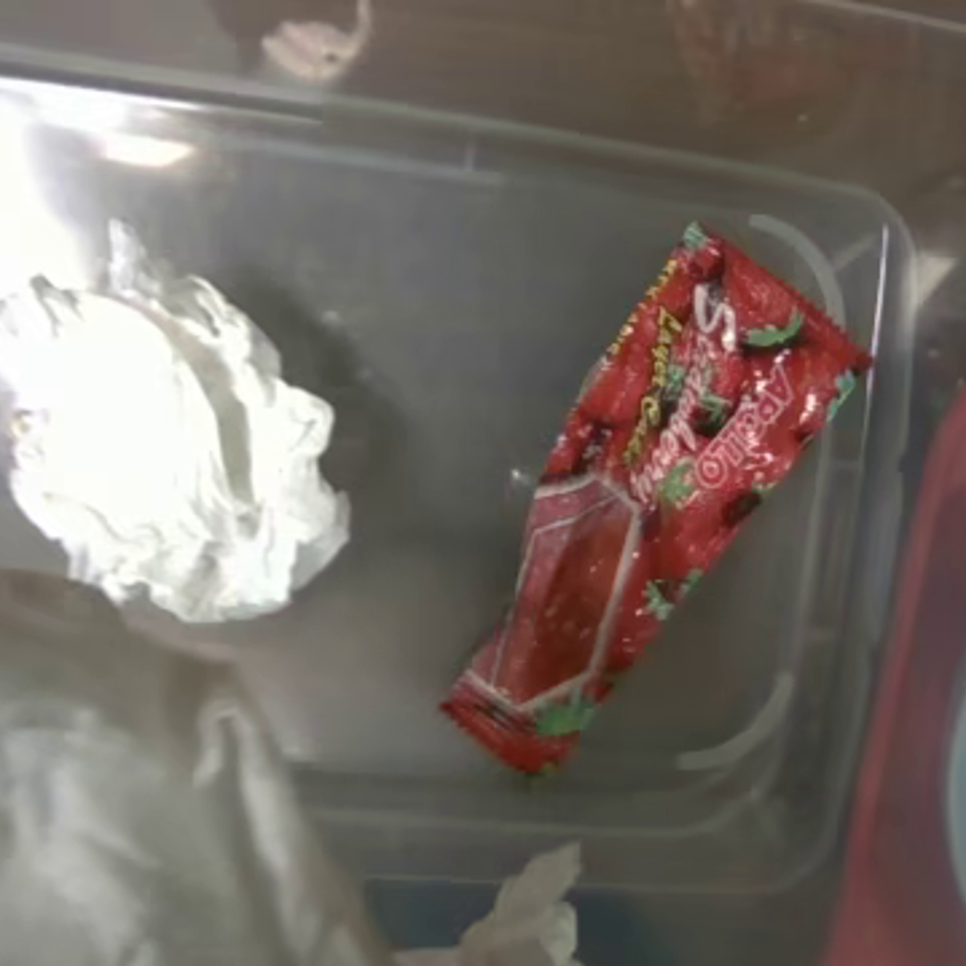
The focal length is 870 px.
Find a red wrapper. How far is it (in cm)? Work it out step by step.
Position in the image: (725, 377)
Edge pixels: (480, 739), (784, 287)
Apparent size = √((784 − 480)² + (739 − 287)²) = 545 px
True size ≈ 13.3 cm
Depth = focal length × true size / apparent size = 870 × 13.3 / 545 = 21.2 cm
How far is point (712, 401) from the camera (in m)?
0.211
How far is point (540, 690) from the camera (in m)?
0.212
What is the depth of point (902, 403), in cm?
22.1
